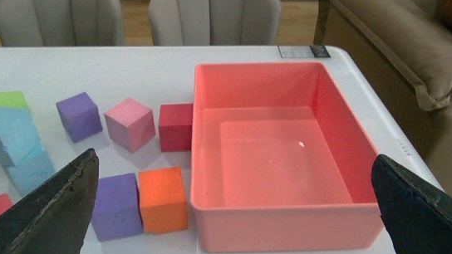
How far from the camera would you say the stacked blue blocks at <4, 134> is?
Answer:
439 millimetres
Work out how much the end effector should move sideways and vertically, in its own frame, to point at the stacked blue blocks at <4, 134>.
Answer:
281 millimetres to the left, then 202 millimetres down
